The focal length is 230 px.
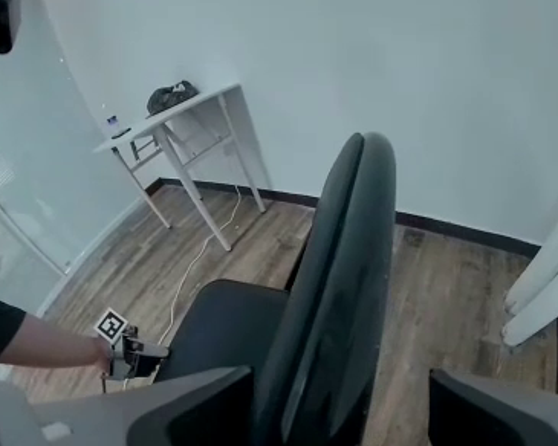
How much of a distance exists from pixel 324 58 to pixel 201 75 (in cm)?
77.8

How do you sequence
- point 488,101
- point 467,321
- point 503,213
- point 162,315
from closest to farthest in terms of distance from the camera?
point 488,101
point 467,321
point 503,213
point 162,315

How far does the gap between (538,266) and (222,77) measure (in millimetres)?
1622

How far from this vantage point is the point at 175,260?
4.958 ft

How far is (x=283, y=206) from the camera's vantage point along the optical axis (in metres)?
1.530

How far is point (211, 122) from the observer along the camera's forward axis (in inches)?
54.71

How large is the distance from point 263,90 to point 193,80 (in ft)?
1.739

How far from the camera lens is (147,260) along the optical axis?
5.376 ft

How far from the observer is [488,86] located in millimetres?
518

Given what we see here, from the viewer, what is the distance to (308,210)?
1.429 meters

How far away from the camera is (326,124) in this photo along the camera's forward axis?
102.4 centimetres

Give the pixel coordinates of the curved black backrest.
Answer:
(327, 300)

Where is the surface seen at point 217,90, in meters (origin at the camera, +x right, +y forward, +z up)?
(-0.314, 1.097, 0.638)

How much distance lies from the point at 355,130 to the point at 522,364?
115.7 centimetres

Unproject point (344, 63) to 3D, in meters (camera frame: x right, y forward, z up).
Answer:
(0.219, 0.800, 0.626)

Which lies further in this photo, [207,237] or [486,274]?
[207,237]

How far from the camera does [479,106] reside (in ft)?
1.884

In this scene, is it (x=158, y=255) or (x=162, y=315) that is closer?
(x=162, y=315)
